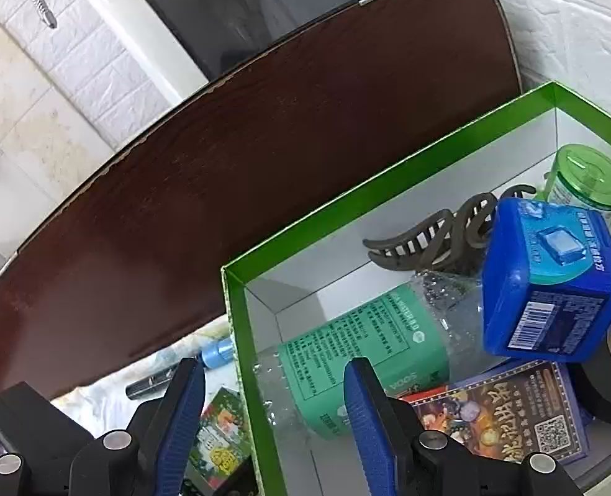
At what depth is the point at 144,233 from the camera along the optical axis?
0.259 metres

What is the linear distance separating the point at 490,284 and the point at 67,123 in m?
0.778

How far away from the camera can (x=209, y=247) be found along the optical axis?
0.933 feet

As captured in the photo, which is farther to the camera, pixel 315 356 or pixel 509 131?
pixel 509 131

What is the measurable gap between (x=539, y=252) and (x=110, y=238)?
0.264 metres

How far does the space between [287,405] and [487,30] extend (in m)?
0.266

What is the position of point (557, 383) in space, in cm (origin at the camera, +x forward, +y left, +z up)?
(15.3, -12.7, -6.4)

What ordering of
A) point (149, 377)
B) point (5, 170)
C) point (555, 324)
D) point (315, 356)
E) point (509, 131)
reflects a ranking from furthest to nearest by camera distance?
1. point (5, 170)
2. point (149, 377)
3. point (509, 131)
4. point (315, 356)
5. point (555, 324)

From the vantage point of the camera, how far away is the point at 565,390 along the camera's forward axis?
0.488ft

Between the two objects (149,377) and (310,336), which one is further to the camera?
(149,377)

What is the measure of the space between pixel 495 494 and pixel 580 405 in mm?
139

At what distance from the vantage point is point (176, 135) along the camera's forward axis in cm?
21.4

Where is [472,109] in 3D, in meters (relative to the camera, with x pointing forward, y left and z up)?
(0.245, -0.121, 0.100)

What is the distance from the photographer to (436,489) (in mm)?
62

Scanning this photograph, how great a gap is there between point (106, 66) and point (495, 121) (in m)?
0.685

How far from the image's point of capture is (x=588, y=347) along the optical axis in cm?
14.0

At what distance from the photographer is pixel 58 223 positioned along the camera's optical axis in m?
0.229

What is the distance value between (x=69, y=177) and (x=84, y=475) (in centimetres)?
81.1

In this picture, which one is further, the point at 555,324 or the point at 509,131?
the point at 509,131

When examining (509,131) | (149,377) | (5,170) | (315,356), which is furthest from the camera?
(5,170)

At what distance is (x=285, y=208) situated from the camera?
274 millimetres

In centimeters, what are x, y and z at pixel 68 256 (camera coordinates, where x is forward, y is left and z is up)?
(25.2, 17.9, -0.4)

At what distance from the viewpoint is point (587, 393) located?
0.477ft
